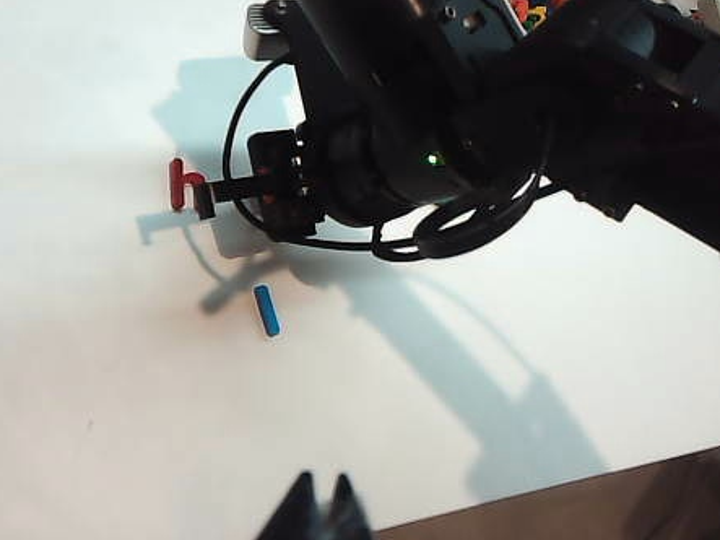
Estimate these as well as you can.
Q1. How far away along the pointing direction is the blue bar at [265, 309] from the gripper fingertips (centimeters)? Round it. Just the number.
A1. 30

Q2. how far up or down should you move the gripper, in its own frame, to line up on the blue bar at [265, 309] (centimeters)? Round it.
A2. 19 down

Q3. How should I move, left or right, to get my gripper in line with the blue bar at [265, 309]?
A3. left

